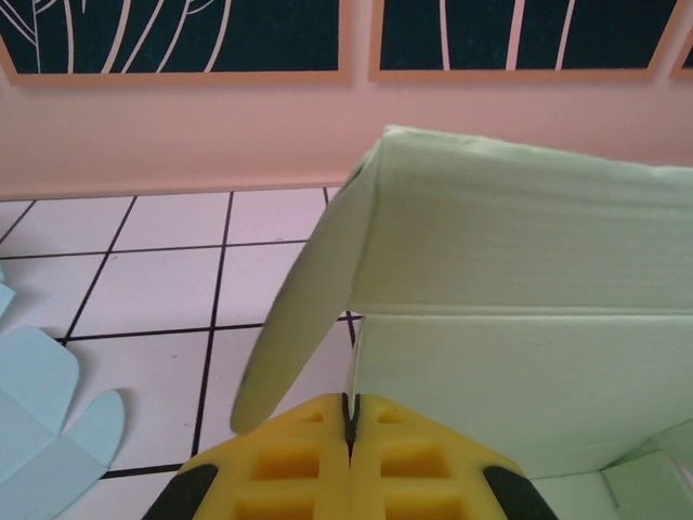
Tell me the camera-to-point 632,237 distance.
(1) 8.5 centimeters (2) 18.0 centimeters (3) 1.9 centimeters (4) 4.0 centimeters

1

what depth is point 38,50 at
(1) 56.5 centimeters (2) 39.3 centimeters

2

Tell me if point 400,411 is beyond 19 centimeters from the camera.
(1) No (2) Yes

1

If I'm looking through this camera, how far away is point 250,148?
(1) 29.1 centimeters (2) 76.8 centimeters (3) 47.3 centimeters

3

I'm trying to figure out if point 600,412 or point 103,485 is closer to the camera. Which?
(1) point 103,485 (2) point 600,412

2

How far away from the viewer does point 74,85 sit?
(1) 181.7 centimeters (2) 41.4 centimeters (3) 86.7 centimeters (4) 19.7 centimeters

2

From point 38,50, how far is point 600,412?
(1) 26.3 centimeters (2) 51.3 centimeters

2

